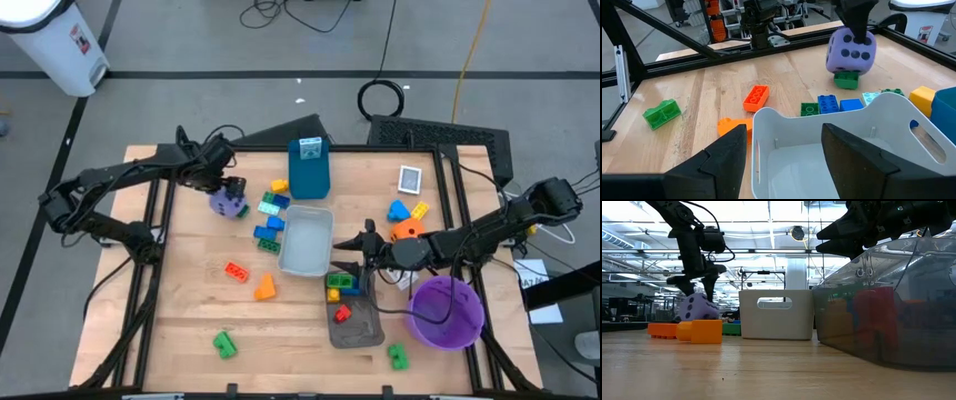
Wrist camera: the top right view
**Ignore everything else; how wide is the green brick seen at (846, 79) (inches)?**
1.9 inches

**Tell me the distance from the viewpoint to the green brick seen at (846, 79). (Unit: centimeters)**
41.0 centimeters

